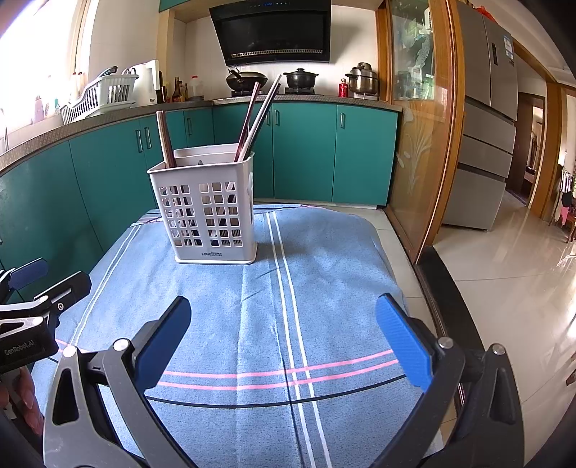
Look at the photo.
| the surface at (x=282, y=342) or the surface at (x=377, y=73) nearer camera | The surface at (x=282, y=342). |
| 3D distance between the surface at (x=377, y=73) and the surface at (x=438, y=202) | 132.9 cm. |
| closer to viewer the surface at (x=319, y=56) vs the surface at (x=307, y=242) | The surface at (x=307, y=242). |
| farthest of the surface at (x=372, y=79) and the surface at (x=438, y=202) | The surface at (x=372, y=79). |
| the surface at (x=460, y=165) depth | 110.0 cm. |
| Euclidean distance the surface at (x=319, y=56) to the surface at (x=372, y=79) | 46.4 cm. |
